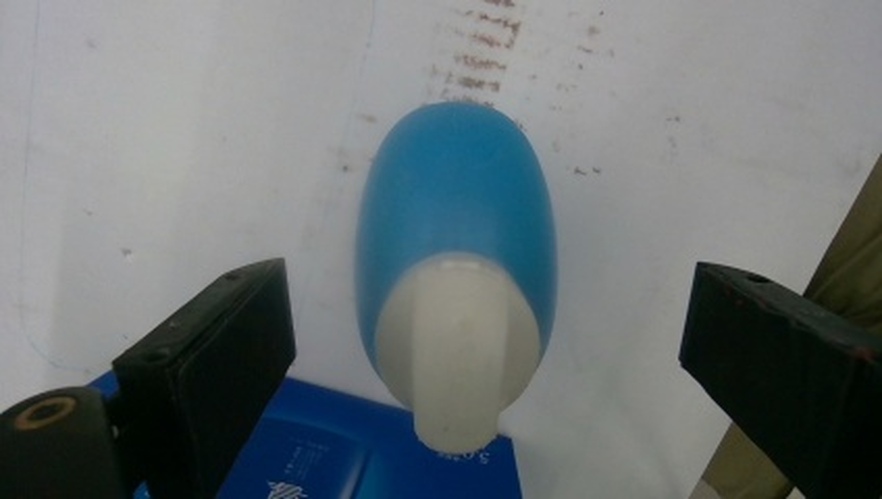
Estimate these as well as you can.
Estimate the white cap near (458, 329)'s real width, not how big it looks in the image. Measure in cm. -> approx. 3.1 centimetres
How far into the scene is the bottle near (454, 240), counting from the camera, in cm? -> approx. 10.0 centimetres
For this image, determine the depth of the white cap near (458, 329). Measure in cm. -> approx. 8.2 centimetres
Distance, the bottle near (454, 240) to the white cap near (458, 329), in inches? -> approx. 1.0 inches
